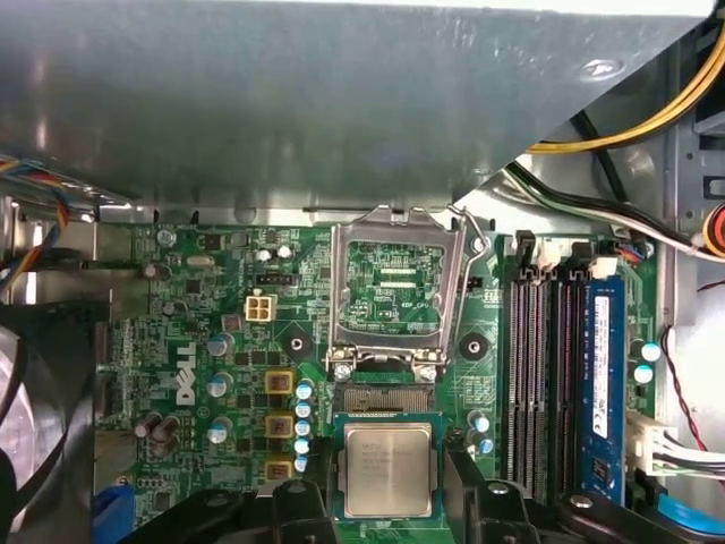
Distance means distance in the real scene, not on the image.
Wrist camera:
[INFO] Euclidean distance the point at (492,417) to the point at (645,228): 4 in
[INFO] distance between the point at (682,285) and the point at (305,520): 8 in
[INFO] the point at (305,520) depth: 4 in
